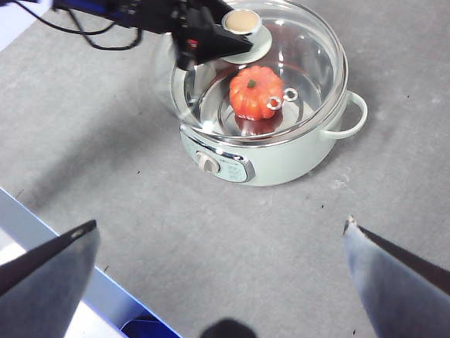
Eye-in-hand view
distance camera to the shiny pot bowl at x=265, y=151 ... 42.2 cm
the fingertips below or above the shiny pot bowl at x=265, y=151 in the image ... below
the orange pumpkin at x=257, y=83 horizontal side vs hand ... right
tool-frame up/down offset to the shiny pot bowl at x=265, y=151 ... down: 6.9 cm
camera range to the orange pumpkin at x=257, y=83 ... 47.8 cm
